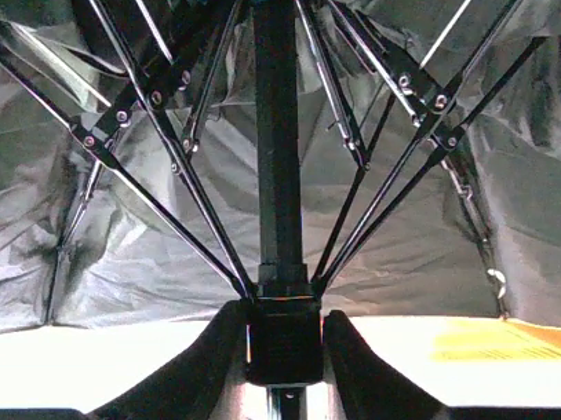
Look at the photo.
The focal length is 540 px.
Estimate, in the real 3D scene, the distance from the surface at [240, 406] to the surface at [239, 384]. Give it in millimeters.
7 mm.
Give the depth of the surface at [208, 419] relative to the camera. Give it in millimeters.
76 mm.
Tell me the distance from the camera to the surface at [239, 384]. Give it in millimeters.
114 mm.
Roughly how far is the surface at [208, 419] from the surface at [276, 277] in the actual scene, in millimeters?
61 mm.
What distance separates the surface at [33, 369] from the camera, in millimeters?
727 mm.
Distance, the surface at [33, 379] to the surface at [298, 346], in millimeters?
707 mm.
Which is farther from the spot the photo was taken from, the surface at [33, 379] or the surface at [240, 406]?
The surface at [33, 379].
